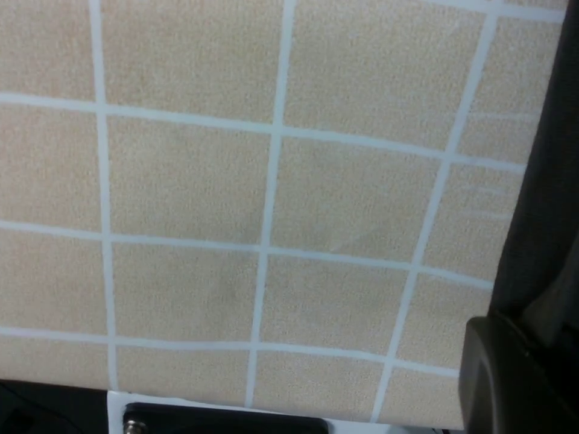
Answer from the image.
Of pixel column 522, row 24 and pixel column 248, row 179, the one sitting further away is pixel column 248, row 179.
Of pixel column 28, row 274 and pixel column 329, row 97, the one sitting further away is pixel column 28, row 274.
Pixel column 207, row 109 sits 15.2 cm from the camera.
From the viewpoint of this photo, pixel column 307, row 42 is 14.3 cm away.
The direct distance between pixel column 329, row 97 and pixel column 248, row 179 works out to 3.4 cm.
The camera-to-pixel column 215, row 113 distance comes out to 15.3 cm.
